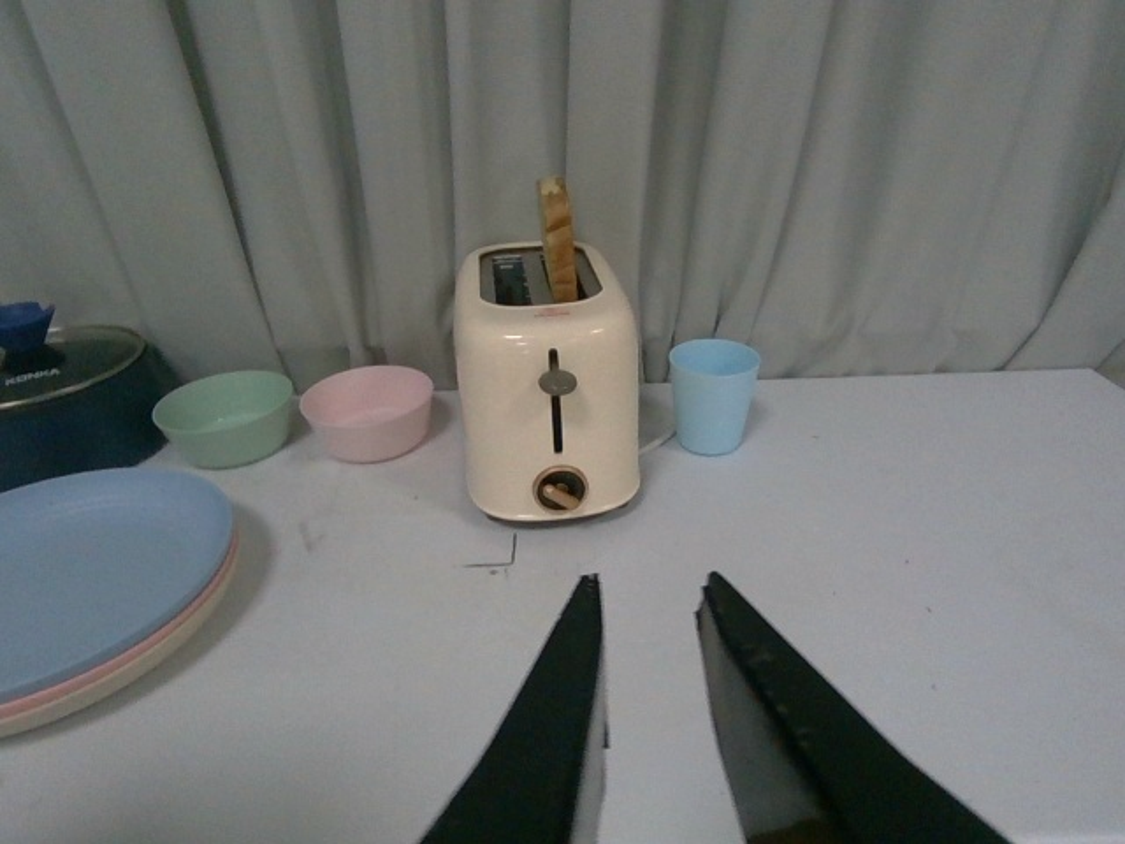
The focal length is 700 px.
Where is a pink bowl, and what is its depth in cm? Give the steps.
Pixel: (357, 431)
Endpoints: (303, 414), (429, 414)
Apparent size = 429 - 303 = 126 px
True size ≈ 11.4 cm
Depth = focal length * true size / apparent size = 700 * 11.4 / 126 = 63.3 cm
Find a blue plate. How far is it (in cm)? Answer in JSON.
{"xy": [108, 552], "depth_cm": 50.8}
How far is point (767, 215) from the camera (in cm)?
61.6
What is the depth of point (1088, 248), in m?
0.653
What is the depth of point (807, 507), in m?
0.555
